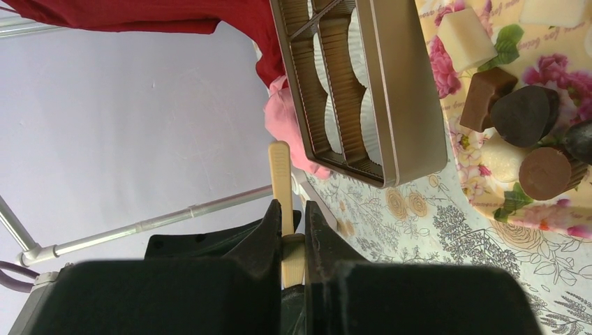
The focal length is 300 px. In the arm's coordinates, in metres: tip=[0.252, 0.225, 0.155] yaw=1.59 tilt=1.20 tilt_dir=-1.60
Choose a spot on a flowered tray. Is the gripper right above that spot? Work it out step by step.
Flowered tray: pixel (545, 52)
Spot straight below the gripper: (502, 140)
Offset right in the picture ~ -0.012 m (measured in the arm's xy plane; from this camera angle, the point appears right of the landing spot)
Offset up in the picture ~ 0.046 m
Picture right, in the arm's axes = (cos(yaw), sin(yaw)) = (cos(1.59), sin(1.59)) = (-0.019, 1.000)
Picture up, in the arm's axes = (-sin(yaw), cos(yaw)) = (-1.000, -0.019)
Move = offset right * picture right + offset up * picture up = -0.012 * (-0.019, 1.000) + 0.046 * (-1.000, -0.019) = (-0.046, -0.013) m
Target = tip + move = (0.252, 0.225) + (-0.046, -0.013) = (0.206, 0.212) m
Length of the move = sqrt((-0.046)**2 + (-0.013)**2) = 0.048 m
Lined up (within 0.02 m)? 0.048 >= 0.02, so no
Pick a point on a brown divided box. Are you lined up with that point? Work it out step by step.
Brown divided box: pixel (408, 112)
Spot straight below the gripper: (502, 140)
Offset right in the picture ~ -0.065 m
Offset up in the picture ~ -0.021 m (measured in the arm's xy plane; from this camera angle, the point appears above the landing spot)
Picture right, in the arm's axes = (cos(yaw), sin(yaw)) = (cos(1.59), sin(1.59)) = (-0.019, 1.000)
Picture up, in the arm's axes = (-sin(yaw), cos(yaw)) = (-1.000, -0.019)
Move = offset right * picture right + offset up * picture up = -0.065 * (-0.019, 1.000) + (-0.021) * (-1.000, -0.019) = (0.022, -0.065) m
Target = tip + move = (0.252, 0.225) + (0.022, -0.065) = (0.274, 0.160) m
Length of the move = sqrt(0.022**2 + (-0.065)**2) = 0.069 m
Lined up (within 0.02 m)? 0.069 >= 0.02, so no
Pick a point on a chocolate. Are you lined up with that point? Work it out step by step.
Chocolate: pixel (525, 111)
Spot straight below the gripper: (502, 140)
Offset right in the picture ~ 0.004 m
Offset up in the picture ~ 0.025 m
Picture right, in the arm's axes = (cos(yaw), sin(yaw)) = (cos(1.59), sin(1.59)) = (-0.019, 1.000)
Picture up, in the arm's axes = (-sin(yaw), cos(yaw)) = (-1.000, -0.019)
Move = offset right * picture right + offset up * picture up = 0.004 * (-0.019, 1.000) + 0.025 * (-1.000, -0.019) = (-0.025, 0.004) m
Target = tip + move = (0.252, 0.225) + (-0.025, 0.004) = (0.227, 0.229) m
Length of the move = sqrt((-0.025)**2 + 0.004**2) = 0.025 m
Lined up (within 0.02 m)? 0.025 >= 0.02, so no
